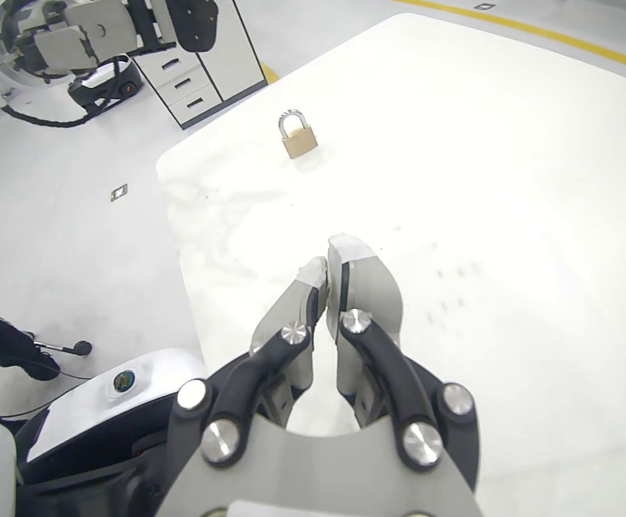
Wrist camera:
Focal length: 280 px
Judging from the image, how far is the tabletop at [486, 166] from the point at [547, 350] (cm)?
19.4
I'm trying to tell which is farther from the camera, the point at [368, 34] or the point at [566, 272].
point at [368, 34]
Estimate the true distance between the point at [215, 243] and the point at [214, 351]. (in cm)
13.8
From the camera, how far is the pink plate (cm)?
No pink plate visible
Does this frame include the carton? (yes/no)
No
